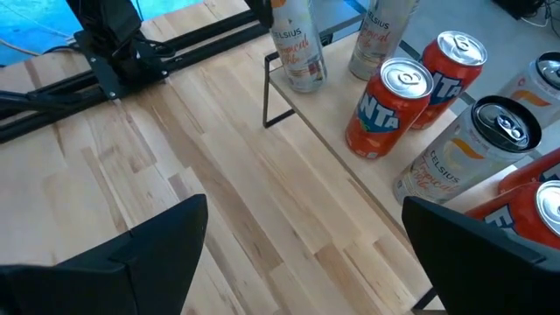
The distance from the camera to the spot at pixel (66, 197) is 46.7 centimeters.
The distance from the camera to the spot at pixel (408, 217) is 10.4 centimeters.
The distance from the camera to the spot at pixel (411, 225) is 10.1 centimeters.
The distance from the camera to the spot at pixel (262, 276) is 43.4 centimeters.
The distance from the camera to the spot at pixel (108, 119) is 54.5 centimeters.
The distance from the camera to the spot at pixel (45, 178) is 48.0 centimeters.
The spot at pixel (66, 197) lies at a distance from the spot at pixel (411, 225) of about 55.3 centimeters.
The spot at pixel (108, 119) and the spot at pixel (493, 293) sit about 62.8 centimeters from each other.
